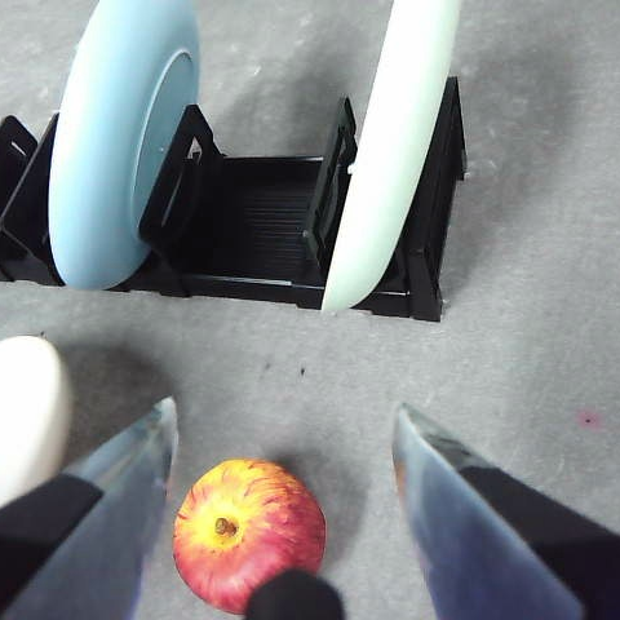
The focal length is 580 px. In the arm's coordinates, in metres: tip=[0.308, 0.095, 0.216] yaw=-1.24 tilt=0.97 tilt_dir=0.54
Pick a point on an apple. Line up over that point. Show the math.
Apple: pixel (251, 523)
Spot straight below the gripper: (396, 566)
Error right in the picture: about -0.057 m
Error up in the picture: about 0.011 m
Picture right, in the arm's axes = (cos(yaw), sin(yaw)) = (cos(-1.24), sin(-1.24)) = (0.325, -0.946)
Picture up, in the arm's axes = (-sin(yaw), cos(yaw)) = (0.946, 0.325)
Move = error right * picture right + error up * picture up = -0.057 * (0.325, -0.946) + 0.011 * (0.946, 0.325) = (-0.008, 0.057) m
New position = tip + move = (0.308, 0.095) + (-0.008, 0.057) = (0.300, 0.152) m
Distance to move = sqrt((-0.008)^2 + 0.057^2) = 0.058 m
Lined up before moving (within 0.02 m)? 0.058 >= 0.02, so no
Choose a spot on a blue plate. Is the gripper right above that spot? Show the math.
Blue plate: pixel (133, 80)
Spot straight below the gripper: (396, 566)
Error right in the picture: about -0.087 m
Error up in the picture: about 0.199 m
Picture right, in the arm's axes = (cos(yaw), sin(yaw)) = (cos(-1.24), sin(-1.24)) = (0.325, -0.946)
Picture up, in the arm's axes = (-sin(yaw), cos(yaw)) = (0.946, 0.325)
Move = error right * picture right + error up * picture up = -0.087 * (0.325, -0.946) + 0.199 * (0.946, 0.325) = (0.160, 0.147) m
New position = tip + move = (0.308, 0.095) + (0.160, 0.147) = (0.468, 0.242) m
Distance to move = sqrt(0.160^2 + 0.147^2) = 0.217 m
Lined up (within 0.02 m)? 0.217 >= 0.02, so no
